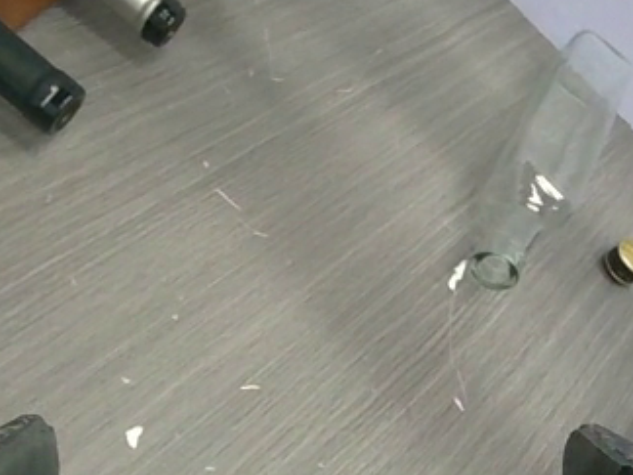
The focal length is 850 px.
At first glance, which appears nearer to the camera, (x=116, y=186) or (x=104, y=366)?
(x=104, y=366)

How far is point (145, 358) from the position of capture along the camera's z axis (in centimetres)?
39.6

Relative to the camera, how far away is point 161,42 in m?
0.49

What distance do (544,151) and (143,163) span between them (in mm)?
253

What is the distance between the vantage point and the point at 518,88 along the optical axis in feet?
2.18

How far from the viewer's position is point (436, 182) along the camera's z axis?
559mm

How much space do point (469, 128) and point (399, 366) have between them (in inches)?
8.58

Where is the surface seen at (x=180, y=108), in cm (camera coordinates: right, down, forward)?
(-7.8, -7.3, 49.6)

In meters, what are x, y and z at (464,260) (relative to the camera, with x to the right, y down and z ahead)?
(0.092, 0.016, 0.529)

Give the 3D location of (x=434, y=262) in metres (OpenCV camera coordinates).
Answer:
(0.072, 0.016, 0.516)

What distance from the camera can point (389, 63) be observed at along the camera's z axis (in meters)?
0.61

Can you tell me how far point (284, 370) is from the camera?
425 mm

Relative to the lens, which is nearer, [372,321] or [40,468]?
[40,468]

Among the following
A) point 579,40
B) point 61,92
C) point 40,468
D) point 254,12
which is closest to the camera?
point 40,468

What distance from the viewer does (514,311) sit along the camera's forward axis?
52.3 centimetres

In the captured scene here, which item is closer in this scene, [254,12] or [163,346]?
[163,346]

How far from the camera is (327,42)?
59.0cm

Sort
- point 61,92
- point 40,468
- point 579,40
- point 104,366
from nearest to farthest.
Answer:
point 40,468, point 104,366, point 61,92, point 579,40

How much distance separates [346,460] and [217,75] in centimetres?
24.9

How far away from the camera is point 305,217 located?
19.31 inches

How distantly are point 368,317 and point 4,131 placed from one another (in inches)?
8.37

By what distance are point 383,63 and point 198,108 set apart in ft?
0.53

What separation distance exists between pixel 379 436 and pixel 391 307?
0.271 feet
